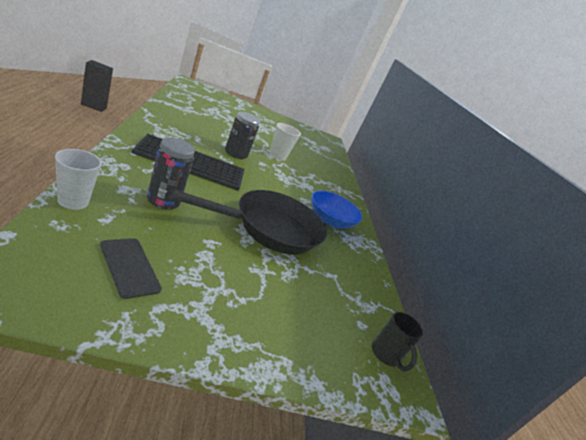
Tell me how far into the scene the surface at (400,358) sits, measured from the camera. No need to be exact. approximately 0.8 m
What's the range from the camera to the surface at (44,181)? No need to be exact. approximately 2.0 m
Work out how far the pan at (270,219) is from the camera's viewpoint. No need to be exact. approximately 1.0 m
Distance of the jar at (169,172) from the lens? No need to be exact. approximately 0.8 m
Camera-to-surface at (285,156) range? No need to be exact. approximately 1.4 m
